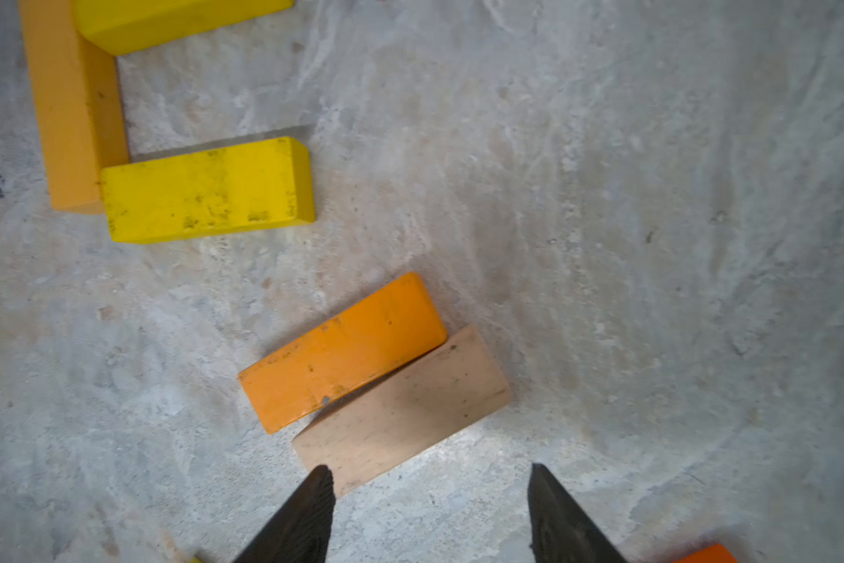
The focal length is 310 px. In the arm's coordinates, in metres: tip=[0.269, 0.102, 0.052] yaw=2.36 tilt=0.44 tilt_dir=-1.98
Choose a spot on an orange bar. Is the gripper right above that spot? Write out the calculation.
Orange bar: pixel (342, 351)
Going straight down, the gripper lands at: (440, 433)
Error right in the picture ≈ -0.039 m
Error up in the picture ≈ 0.028 m
Picture right, in the arm's axes = (cos(yaw), sin(yaw)) = (cos(2.36), sin(2.36)) = (-0.710, 0.704)
Picture up, in the arm's axes = (-sin(yaw), cos(yaw)) = (-0.704, -0.710)
Move = error right × picture right + error up × picture up = -0.039 × (-0.710, 0.704) + 0.028 × (-0.704, -0.710) = (0.008, -0.047) m
Target = tip + move = (0.269, 0.102) + (0.008, -0.047) = (0.277, 0.055) m
Length of the move = √(0.008² + (-0.047)²) = 0.048 m
Lined up (within 0.02 m)? 0.048 ≥ 0.02, so no
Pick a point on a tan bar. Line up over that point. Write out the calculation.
Tan bar: pixel (403, 409)
Going straight down, the gripper lands at: (440, 433)
Error right in the picture ≈ -0.015 m
Error up in the picture ≈ 0.008 m
Picture right, in the arm's axes = (cos(yaw), sin(yaw)) = (cos(2.36), sin(2.36)) = (-0.710, 0.704)
Picture up, in the arm's axes = (-sin(yaw), cos(yaw)) = (-0.704, -0.710)
Move = error right × picture right + error up × picture up = -0.015 × (-0.710, 0.704) + 0.008 × (-0.704, -0.710) = (0.005, -0.016) m
Target = tip + move = (0.269, 0.102) + (0.005, -0.016) = (0.274, 0.086) m
Length of the move = √(0.005² + (-0.016)²) = 0.017 m
Already lined up (within 0.02 m)? 0.017 < 0.02, so yes
